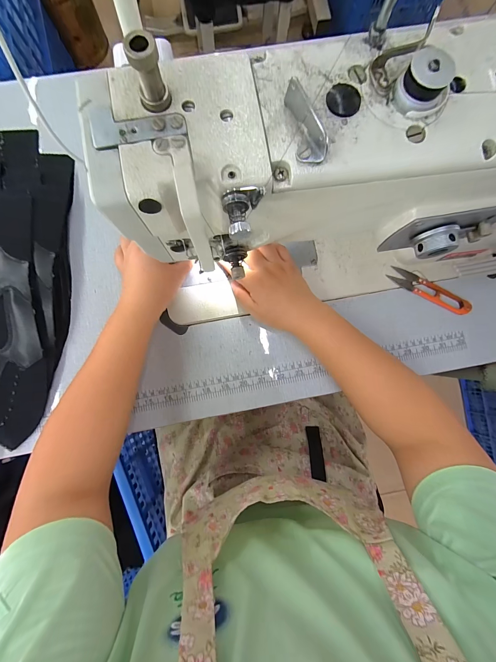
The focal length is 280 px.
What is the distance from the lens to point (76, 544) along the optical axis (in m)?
0.219

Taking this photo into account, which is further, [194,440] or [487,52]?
[194,440]

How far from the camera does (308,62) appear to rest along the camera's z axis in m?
0.173

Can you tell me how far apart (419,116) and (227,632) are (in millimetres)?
367

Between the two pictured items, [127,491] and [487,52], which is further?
[127,491]

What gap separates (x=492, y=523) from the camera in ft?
0.739

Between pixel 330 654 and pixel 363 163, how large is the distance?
0.308m

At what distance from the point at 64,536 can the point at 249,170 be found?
0.982 ft

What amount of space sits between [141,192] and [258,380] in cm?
27.0

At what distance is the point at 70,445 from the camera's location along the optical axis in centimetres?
26.6

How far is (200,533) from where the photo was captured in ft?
0.958

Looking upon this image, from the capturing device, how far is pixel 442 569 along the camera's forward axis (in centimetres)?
21.4

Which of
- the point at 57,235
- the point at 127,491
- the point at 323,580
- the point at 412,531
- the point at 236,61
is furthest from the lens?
the point at 127,491

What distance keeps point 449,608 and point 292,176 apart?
30.2 centimetres

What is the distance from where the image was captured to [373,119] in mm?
170

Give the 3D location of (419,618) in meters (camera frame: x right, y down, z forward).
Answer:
(0.116, 0.194, 0.189)

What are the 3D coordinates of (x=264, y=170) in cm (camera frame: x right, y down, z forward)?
(0.9, -9.5, 16.5)

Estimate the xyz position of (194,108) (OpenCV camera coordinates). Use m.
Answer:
(-0.032, -0.134, 0.168)

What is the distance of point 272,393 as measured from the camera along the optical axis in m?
0.375

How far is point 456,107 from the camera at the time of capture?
0.173 meters

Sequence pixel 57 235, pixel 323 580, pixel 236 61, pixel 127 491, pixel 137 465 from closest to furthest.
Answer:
pixel 236 61 < pixel 323 580 < pixel 57 235 < pixel 127 491 < pixel 137 465

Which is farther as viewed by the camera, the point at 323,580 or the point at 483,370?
the point at 483,370

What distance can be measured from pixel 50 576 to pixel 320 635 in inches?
7.69
